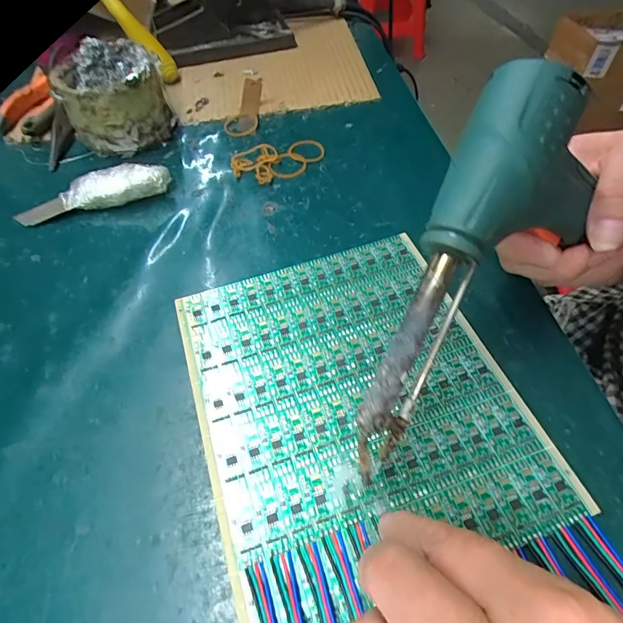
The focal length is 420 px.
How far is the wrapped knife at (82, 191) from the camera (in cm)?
32.8
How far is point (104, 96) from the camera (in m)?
0.324
